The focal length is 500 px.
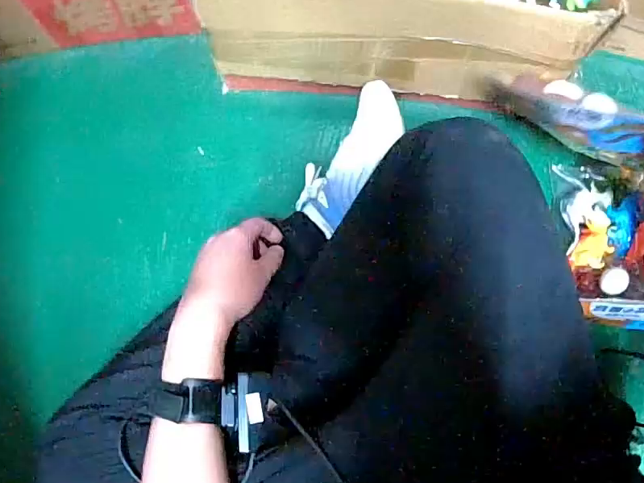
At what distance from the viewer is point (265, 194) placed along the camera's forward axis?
673 millimetres

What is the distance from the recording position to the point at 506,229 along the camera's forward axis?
43.9 centimetres

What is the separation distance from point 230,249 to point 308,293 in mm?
113

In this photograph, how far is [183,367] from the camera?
381mm

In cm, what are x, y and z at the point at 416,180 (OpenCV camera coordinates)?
(9.0, -6.0, 46.8)

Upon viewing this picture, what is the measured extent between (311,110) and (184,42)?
0.835ft

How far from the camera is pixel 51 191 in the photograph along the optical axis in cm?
65.4

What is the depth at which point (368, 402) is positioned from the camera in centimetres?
44.5

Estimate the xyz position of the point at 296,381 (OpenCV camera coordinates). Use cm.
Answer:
(-2.8, 13.8, 48.3)

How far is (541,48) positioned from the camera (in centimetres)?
52.2

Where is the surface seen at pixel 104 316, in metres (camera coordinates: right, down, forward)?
(-0.296, 0.089, 0.615)

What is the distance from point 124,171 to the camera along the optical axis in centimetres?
66.6

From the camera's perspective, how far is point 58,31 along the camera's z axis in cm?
67.2

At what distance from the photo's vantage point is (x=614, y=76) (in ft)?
2.329
